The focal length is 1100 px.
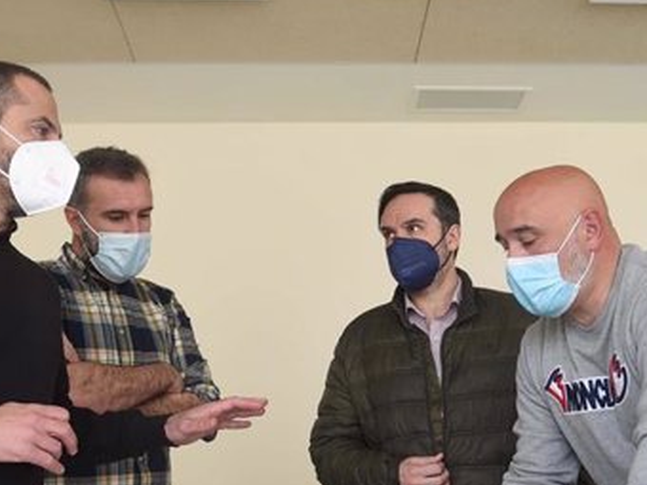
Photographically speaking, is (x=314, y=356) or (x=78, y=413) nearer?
(x=78, y=413)

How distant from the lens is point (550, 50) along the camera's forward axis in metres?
4.19

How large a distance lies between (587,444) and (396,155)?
3.26 meters

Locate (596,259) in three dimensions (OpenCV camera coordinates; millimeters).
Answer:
(456, 28, 1803)

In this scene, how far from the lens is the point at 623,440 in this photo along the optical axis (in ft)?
5.58

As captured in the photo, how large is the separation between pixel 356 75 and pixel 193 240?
1.05 m

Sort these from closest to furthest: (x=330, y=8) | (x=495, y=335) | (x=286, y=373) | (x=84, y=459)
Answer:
(x=84, y=459), (x=495, y=335), (x=330, y=8), (x=286, y=373)

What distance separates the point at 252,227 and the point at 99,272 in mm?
2266

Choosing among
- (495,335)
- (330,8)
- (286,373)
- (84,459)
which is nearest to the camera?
(84,459)

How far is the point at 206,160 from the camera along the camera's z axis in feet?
16.2

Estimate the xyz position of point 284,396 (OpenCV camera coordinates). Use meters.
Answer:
(-0.17, 0.66, 4.69)

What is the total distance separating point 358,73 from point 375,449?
224 cm

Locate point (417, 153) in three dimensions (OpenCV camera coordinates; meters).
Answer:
(0.43, -0.40, 4.96)

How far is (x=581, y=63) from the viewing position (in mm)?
4329

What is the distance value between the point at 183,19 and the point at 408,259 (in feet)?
5.73

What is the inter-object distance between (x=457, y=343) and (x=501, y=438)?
0.84 feet

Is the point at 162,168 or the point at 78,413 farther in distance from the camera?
the point at 162,168

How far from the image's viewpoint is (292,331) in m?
4.78

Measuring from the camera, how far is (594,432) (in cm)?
174

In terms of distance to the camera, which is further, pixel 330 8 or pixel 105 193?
pixel 330 8

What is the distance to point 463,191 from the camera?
16.1 feet

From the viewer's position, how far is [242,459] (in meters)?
4.67

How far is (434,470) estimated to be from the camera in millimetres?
2231
